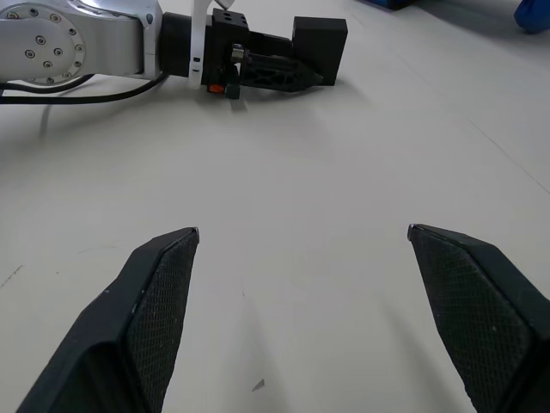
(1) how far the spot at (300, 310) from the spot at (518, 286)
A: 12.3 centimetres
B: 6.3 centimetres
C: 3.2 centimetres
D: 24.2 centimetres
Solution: A
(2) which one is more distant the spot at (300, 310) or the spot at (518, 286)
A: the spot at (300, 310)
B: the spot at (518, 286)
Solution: A
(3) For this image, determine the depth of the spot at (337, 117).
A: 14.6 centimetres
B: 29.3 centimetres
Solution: B
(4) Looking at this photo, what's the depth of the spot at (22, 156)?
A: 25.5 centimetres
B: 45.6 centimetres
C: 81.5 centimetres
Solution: A
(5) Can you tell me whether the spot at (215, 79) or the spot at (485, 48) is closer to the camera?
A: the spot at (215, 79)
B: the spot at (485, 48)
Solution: A
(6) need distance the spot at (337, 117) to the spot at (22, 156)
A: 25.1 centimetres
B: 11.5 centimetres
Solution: A
